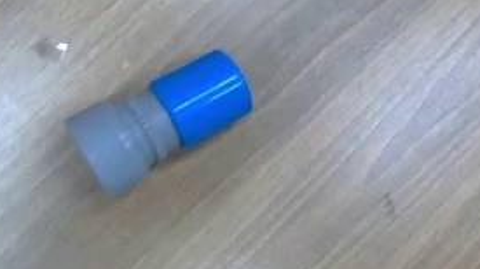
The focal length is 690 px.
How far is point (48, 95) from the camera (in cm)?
25.6
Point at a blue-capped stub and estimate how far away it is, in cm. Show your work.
Position in the image: (205, 96)
Edges: (170, 115), (241, 74)
Size in the image = sqrt((241 - 170)**2 + (115 - 74)**2) = 82 px
Physical size ~ 3.0 cm
Depth = focal length * physical size / size in the image = 690 * 3.0 / 82 = 25.2 cm
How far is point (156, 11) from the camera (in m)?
0.27
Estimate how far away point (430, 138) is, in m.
0.31
